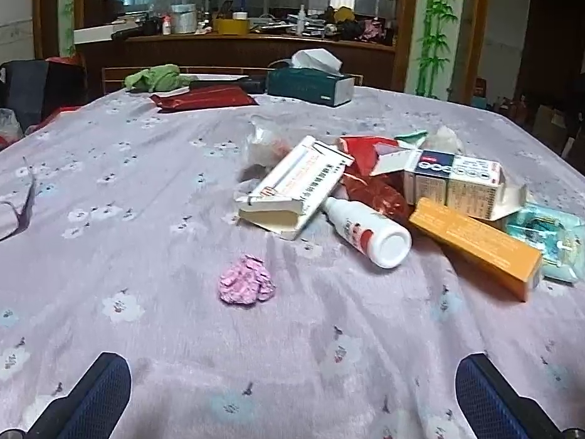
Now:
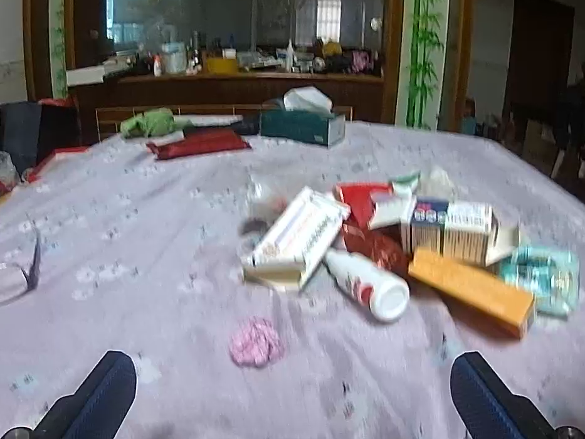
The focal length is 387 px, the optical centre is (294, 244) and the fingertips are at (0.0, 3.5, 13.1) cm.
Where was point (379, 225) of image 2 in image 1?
[381, 173]
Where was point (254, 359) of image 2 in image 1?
[243, 298]
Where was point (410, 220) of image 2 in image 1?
[414, 169]
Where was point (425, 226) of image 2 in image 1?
[430, 176]
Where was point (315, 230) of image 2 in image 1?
[315, 176]
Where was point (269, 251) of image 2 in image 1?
[266, 193]
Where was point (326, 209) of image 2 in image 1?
[328, 157]
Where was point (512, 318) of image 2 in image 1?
[517, 274]
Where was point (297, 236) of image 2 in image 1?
[296, 180]
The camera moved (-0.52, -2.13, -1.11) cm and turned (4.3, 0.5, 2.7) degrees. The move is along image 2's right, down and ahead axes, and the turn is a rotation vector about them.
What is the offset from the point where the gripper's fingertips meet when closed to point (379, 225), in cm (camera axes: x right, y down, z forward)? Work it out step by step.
In image 1: (381, 173)
Lens distortion: too large to triangulate
Estimated depth ≈ 32.2 cm
Right of the camera = (x − centre x) × depth ÷ focal length = (379 − 294) × 32.2 ÷ 387 = 7.1 cm
Down from the camera = (y − centre y) × depth ÷ focal length = (225 − 244) × 32.2 ÷ 387 = -1.6 cm
Offset = (right, down, depth) − fingertips = (7.1, -1.6, 32.2) − (0.0, 3.5, 13.1) = (7.1, -5.1, 19.1) cm
Between the fingers? no
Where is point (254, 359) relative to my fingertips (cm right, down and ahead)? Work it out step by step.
In image 1: (243, 298)
Lens distortion: too large to triangulate
Estimated depth ≈ 22.6 cm
Right of the camera ≈ -2.4 cm
Down from the camera ≈ 7.0 cm
Offset = (right, down, depth) − fingertips = (-2.4, 7.0, 22.6) − (0.0, 3.5, 13.1) = (-2.4, 3.5, 9.5) cm
Between the fingers? no
